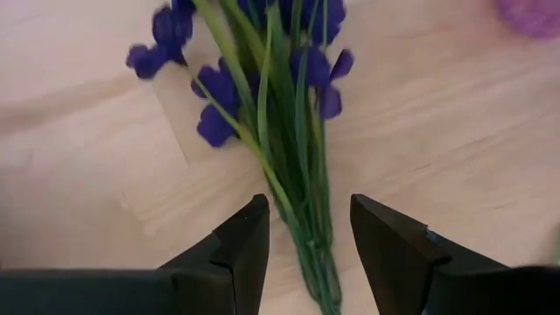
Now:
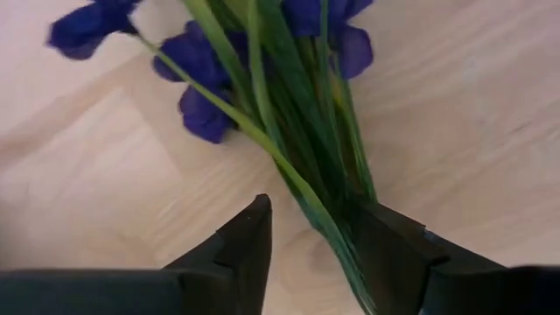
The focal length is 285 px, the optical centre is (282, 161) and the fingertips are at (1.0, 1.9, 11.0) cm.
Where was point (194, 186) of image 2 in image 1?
[194, 172]
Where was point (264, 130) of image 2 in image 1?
[259, 144]
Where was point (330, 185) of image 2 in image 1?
[299, 190]
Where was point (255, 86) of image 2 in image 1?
[259, 112]
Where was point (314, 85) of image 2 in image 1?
[309, 121]
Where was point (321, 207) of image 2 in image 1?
[289, 206]
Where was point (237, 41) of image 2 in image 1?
[251, 80]
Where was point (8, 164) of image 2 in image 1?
[19, 129]
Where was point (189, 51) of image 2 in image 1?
[216, 79]
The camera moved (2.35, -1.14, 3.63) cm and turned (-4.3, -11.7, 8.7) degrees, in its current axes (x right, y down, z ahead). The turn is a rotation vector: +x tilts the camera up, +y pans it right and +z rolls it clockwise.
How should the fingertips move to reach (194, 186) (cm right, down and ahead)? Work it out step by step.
Match in image 1: (194, 172)
Lens distortion: small
Without the rotation = (194, 172) rotated by (4.3, 11.7, -8.7) degrees = (256, 159)
Parallax in x = 256 - 194 = 62 px
Pixels from centre = 256 - 282 = -26 px
Depth = (focal length * move right - pixels from centre * move ahead) / parallax = (285 * 2.35 - (-26) * 3.63) / 62 = (669.75 - (-94.38)) / 62 = 764.13 / 62 = 12.3 cm
Right of the camera = (x - centre x) * depth / focal length = (194 - 282) * 12.3 / 285 = -3.8 cm
Down from the camera = (y - centre y) * depth / focal length = (186 - 161) * 12.3 / 285 = 1.1 cm
Offset = (right, down, depth) - fingertips = (-3.8, 1.1, 12.3) - (1.0, 1.9, 11.0) = (-4.8, -0.8, 1.3) cm
Between the fingers? no
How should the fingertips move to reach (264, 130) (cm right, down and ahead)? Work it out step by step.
Match in image 1: (259, 144)
Lens distortion: small
Without the rotation = (259, 144) rotated by (4.3, 11.7, -8.7) degrees = (313, 122)
Parallax in x = 313 - 264 = 49 px
Pixels from centre = 313 - 282 = 31 px
Depth = (focal length * move right - pixels from centre * move ahead) / parallax = (285 * 2.35 - 31 * 3.63) / 49 = (669.75 - 112.53) / 49 = 557.22 / 49 = 11.4 cm
Right of the camera = (x - centre x) * depth / focal length = (264 - 282) * 11.4 / 285 = -0.7 cm
Down from the camera = (y - centre y) * depth / focal length = (130 - 161) * 11.4 / 285 = -1.2 cm
Offset = (right, down, depth) - fingertips = (-0.7, -1.2, 11.4) - (1.0, 1.9, 11.0) = (-1.7, -3.1, 0.4) cm
Between the fingers? no
